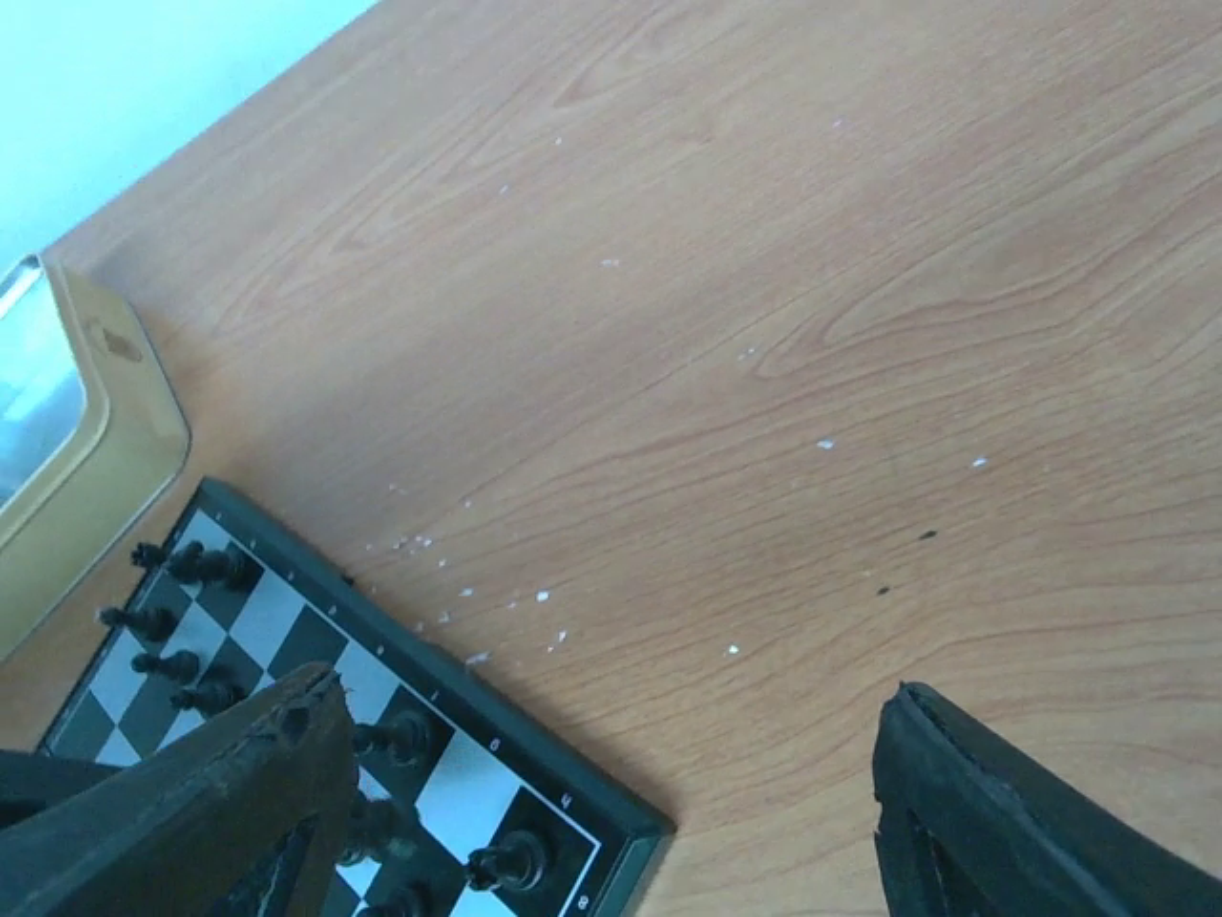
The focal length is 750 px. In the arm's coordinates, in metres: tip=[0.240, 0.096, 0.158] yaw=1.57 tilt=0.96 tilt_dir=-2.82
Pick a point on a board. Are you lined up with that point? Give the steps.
Board: pixel (493, 774)
Going straight down, the gripper lands at: (840, 747)
Error right in the picture: about -0.108 m
Error up in the picture: about -0.007 m
Picture right, in the arm's axes = (cos(yaw), sin(yaw)) = (cos(1.57), sin(1.57)) = (0.001, 1.000)
Picture up, in the arm's axes = (-sin(yaw), cos(yaw)) = (-1.000, 0.001)
Move = error right * picture right + error up * picture up = -0.108 * (0.001, 1.000) + (-0.007) * (-1.000, 0.001) = (0.007, -0.108) m
Target = tip + move = (0.240, 0.096) + (0.007, -0.108) = (0.247, -0.012) m
Length of the move = sqrt(0.007^2 + (-0.108)^2) = 0.108 m
Lined up (within 0.02 m)? 0.108 >= 0.02, so no
